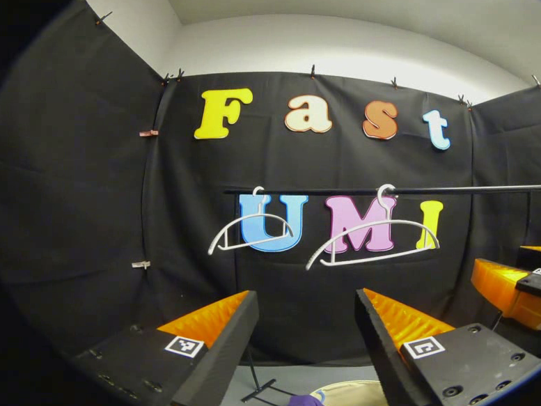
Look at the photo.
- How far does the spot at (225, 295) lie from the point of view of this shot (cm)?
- 105.1cm
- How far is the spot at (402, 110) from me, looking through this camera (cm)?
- 97.9cm
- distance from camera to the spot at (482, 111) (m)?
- 0.792m
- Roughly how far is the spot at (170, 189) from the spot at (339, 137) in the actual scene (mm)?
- 890mm
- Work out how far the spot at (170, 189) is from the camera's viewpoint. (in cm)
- 103.8cm
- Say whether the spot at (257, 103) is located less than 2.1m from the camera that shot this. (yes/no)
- yes
